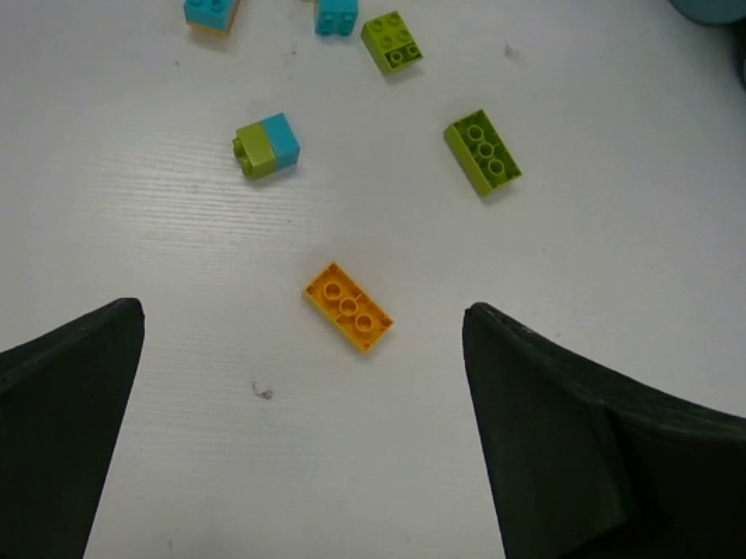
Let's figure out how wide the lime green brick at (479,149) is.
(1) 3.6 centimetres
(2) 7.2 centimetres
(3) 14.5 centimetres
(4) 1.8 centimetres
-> 1
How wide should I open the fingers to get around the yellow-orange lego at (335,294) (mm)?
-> 31 millimetres
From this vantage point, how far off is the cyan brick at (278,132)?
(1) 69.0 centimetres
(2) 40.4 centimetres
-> 2
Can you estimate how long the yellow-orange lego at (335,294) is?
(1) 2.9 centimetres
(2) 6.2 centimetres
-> 2
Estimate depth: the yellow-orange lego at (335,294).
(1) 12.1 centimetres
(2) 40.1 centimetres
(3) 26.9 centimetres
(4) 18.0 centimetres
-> 2
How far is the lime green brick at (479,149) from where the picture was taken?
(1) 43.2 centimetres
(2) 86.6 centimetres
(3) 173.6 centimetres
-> 1
